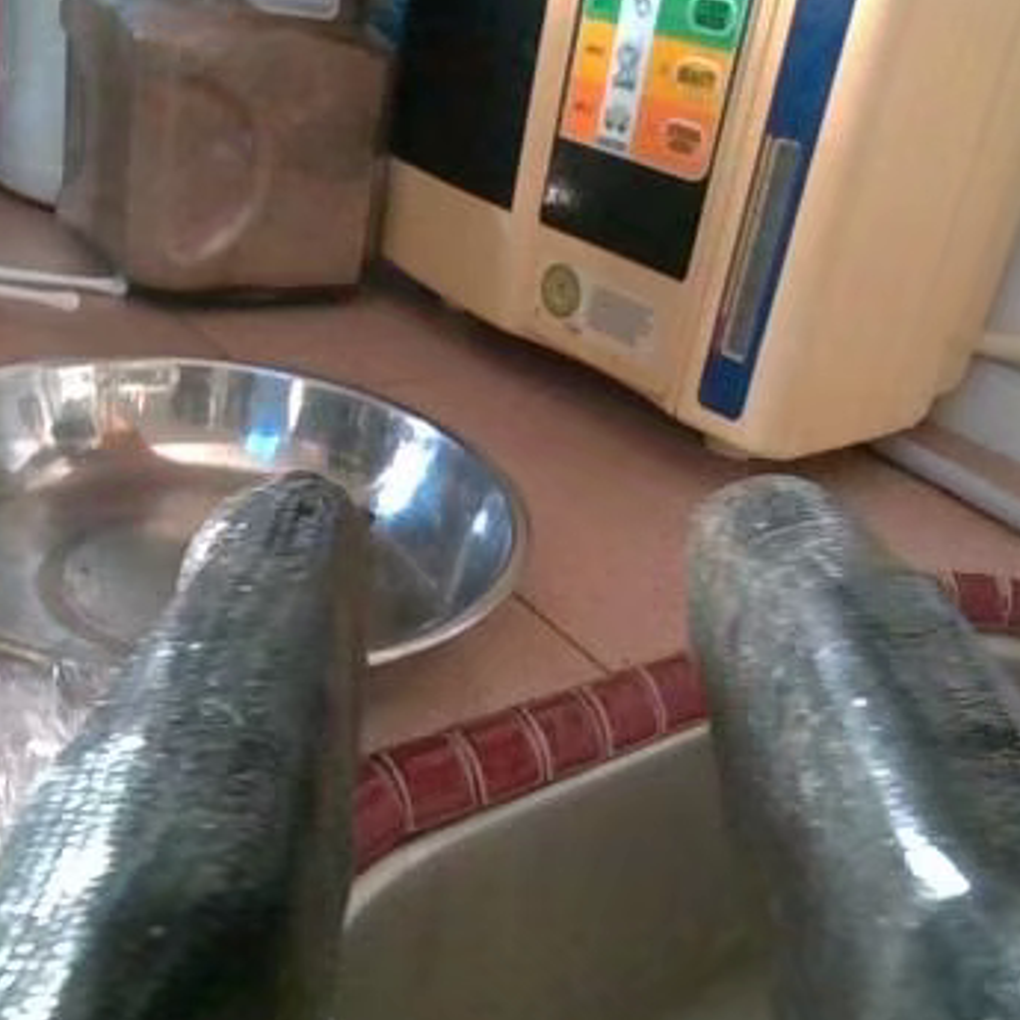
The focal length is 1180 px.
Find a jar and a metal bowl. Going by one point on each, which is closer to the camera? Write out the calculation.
Jar: pixel (223, 119), depth ≈ 43.8 cm
Metal bowl: pixel (39, 554), depth ≈ 28.9 cm
Depths: 28.9 < 43.8
Closer: metal bowl
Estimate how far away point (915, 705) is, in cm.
6.4
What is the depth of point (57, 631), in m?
0.267
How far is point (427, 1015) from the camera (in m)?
0.271
